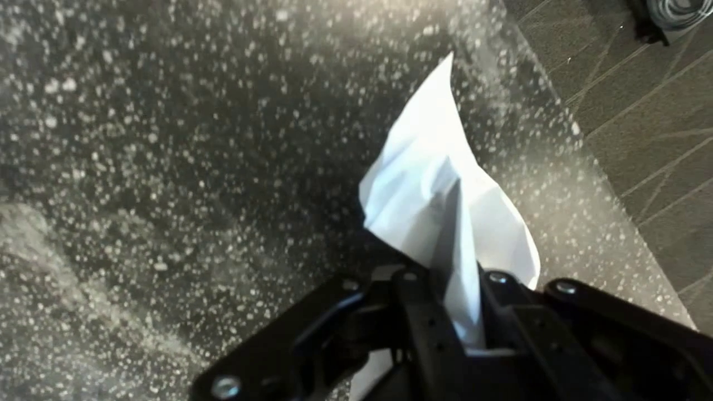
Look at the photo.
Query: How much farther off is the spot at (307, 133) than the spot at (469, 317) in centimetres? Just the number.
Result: 3.7
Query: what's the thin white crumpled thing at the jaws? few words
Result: a piece of paper
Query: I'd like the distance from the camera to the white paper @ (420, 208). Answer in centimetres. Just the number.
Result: 14.4
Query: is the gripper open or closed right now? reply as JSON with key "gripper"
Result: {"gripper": "closed"}
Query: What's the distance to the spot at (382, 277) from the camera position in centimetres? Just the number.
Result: 14.0
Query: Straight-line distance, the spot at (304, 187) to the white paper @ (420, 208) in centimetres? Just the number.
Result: 4.9
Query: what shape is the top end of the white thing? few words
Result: tapers to a point
